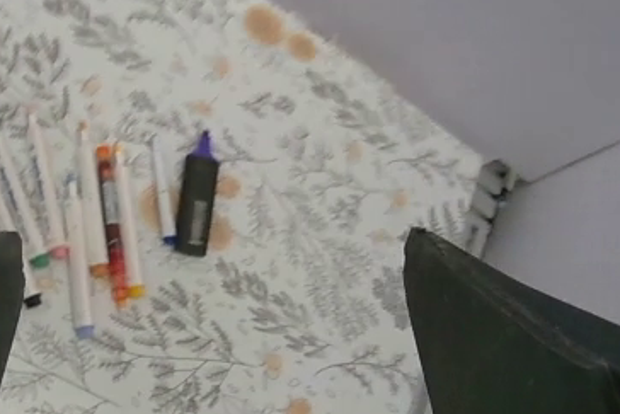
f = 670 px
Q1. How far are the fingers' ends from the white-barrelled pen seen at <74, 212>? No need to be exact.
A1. 32 cm

